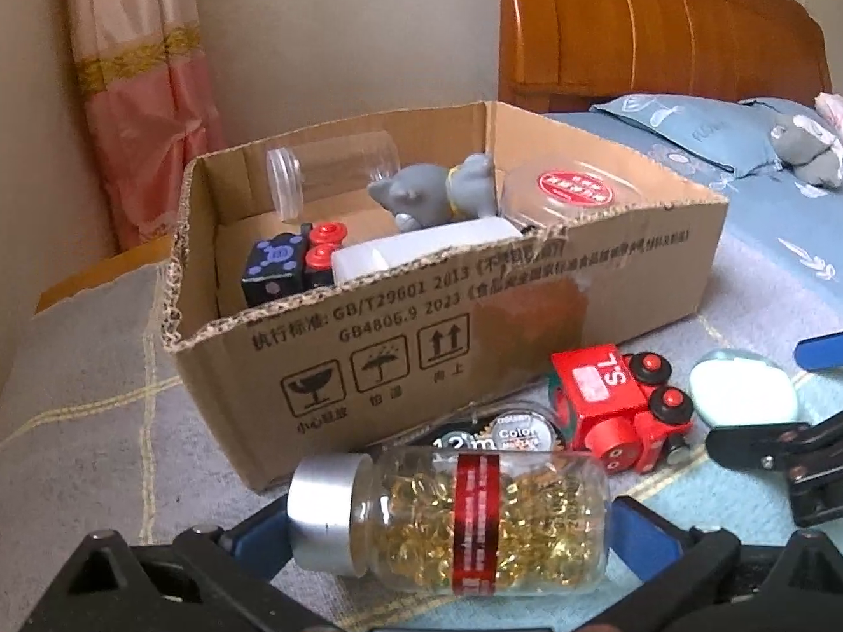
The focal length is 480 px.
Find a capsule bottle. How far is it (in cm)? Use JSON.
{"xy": [466, 526], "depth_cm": 12.3}
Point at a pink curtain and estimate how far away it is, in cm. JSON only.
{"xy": [141, 88], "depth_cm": 49.1}
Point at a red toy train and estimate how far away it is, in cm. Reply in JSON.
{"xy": [618, 405], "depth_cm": 17.0}
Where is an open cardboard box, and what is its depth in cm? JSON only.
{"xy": [402, 316], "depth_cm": 14.9}
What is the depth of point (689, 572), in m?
0.075
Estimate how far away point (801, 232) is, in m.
0.616
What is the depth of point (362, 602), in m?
0.144
